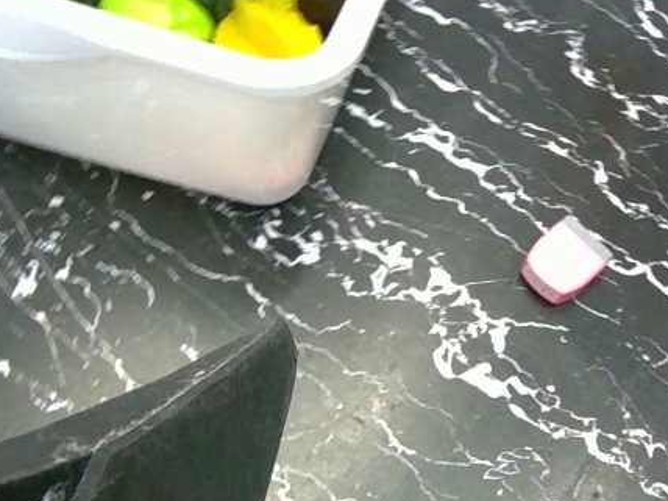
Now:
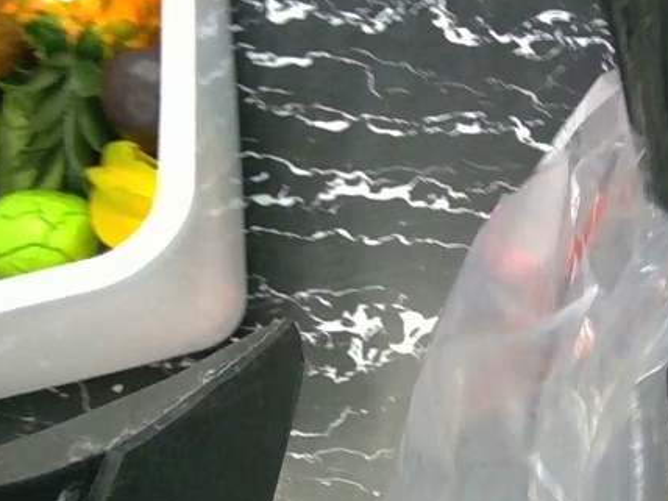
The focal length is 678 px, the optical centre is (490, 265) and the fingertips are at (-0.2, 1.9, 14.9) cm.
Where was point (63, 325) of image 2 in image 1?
[142, 107]
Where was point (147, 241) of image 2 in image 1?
[291, 73]
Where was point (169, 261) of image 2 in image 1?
[290, 103]
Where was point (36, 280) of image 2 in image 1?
[177, 43]
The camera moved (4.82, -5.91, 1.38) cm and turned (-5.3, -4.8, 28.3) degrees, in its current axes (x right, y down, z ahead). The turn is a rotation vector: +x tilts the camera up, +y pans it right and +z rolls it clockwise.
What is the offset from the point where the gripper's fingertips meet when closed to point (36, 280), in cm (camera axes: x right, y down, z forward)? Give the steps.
Match in image 1: (177, 43)
Lens distortion: small
With the camera's turn undone = (177, 43) rotated by (5.3, 4.8, -28.3) degrees = (155, 146)
Parallax in y = 146 - 280 = -134 px
Pixels from centre = 146 - 265 = -119 px
Depth = (focal length × move down - pixels from centre × move ahead) / parallax = (678 × (-5.91) - (-119) × 1.38) / (-134) = (-4006.98 - (-164.22)) / (-134) = -3842.76 / (-134) = 28.7 cm
Right of the camera ≈ -19.5 cm
Down from the camera ≈ 0.6 cm
Offset = (right, down, depth) - fingertips = (-19.5, 0.6, 28.7) - (-0.2, 1.9, 14.9) = (-19.3, -1.3, 13.8) cm
Would the fingertips close on that exact spot? no
